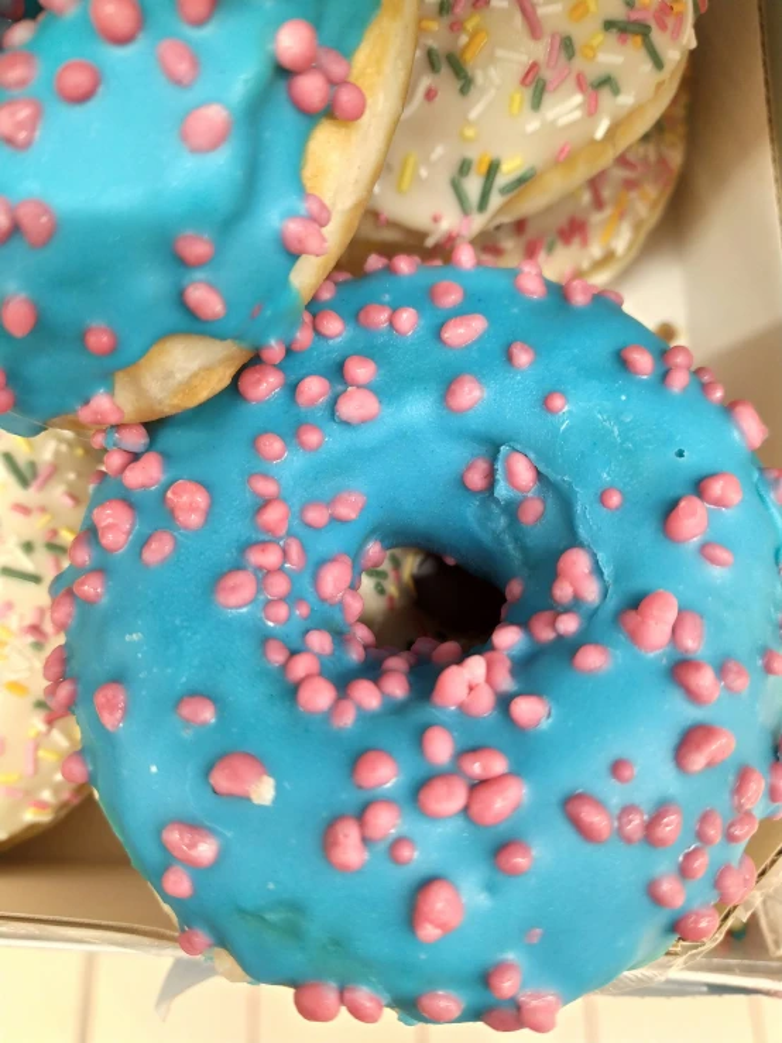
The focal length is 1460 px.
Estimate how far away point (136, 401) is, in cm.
16.1
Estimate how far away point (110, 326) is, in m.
0.152
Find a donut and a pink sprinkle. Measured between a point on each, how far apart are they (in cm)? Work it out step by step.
Donut: pixel (576, 218), depth ≈ 23.1 cm
Pink sprinkle: pixel (436, 911), depth ≈ 15.1 cm
Offset across the image ≈ 9.1 cm
Depth offset = 23.1 - 15.1 = 8.0 cm
Straight-line distance = √(offset across the image² + depth offset²) = √(9.1² + 8.0²) = 12.1 cm
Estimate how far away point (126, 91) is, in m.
0.143
